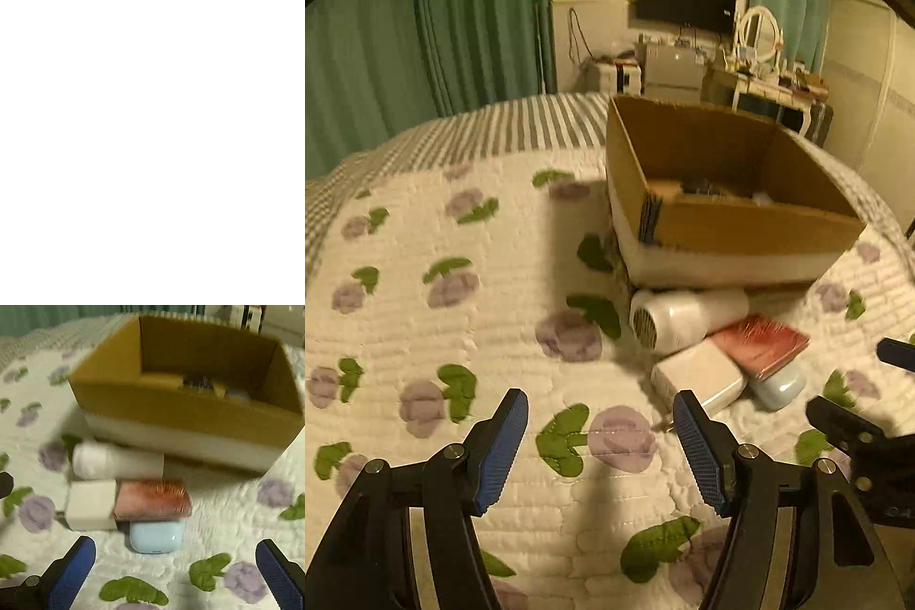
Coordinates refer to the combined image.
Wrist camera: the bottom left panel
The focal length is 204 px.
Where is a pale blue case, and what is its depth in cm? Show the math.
Location: (156, 537)
Edges: (129, 539), (183, 536)
Apparent span = √((183 - 129)² + (539 - 536)²) = 54 px
Actual span ≈ 4.9 cm
Distance from the camera = focal length · actual span / apparent span = 204 · 4.9 / 54 = 18.5 cm
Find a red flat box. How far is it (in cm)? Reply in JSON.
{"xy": [153, 498], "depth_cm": 19.0}
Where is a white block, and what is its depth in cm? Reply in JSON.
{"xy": [90, 505], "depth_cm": 18.6}
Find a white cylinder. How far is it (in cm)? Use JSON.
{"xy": [117, 460], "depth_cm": 20.3}
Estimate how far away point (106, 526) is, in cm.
18.6
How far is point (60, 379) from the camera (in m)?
0.30
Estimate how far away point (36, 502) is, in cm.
18.9
